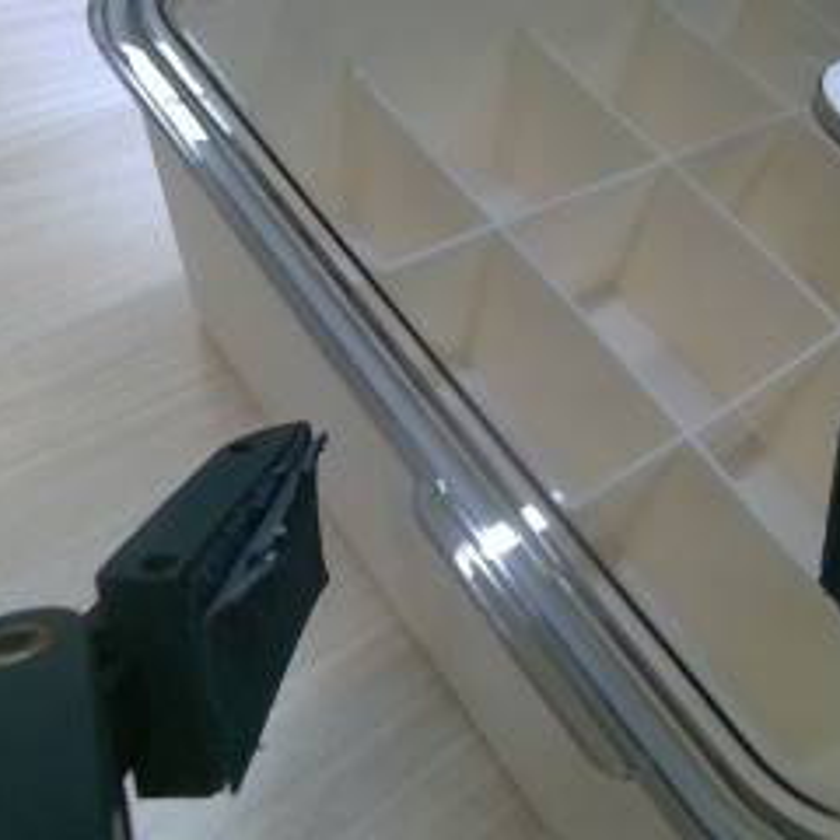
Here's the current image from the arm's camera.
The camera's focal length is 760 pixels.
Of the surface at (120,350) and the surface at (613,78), the surface at (613,78) is higher.
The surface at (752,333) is 3.0 cm above the work surface.
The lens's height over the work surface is 16.8 cm.
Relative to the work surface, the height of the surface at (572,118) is 4.0 cm.
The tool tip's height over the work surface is 7.2 cm.
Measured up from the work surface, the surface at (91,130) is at 0.0 cm.
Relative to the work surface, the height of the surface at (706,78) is 3.9 cm.
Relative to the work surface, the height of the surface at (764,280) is 4.3 cm.
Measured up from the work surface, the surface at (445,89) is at 3.6 cm.
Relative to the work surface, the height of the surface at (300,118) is 3.9 cm.
